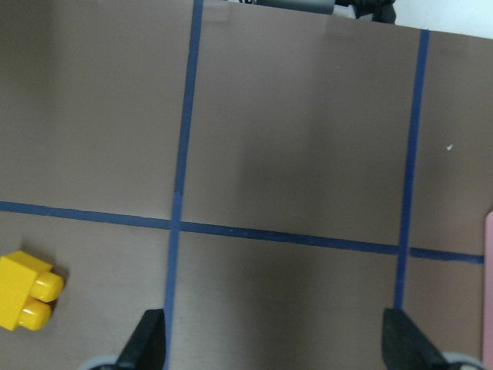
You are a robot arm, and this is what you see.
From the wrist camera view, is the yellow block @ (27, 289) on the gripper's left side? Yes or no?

Yes.

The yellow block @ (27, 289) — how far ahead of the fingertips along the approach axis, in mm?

172 millimetres.

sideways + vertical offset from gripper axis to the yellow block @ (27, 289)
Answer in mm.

225 millimetres left; 61 millimetres down.

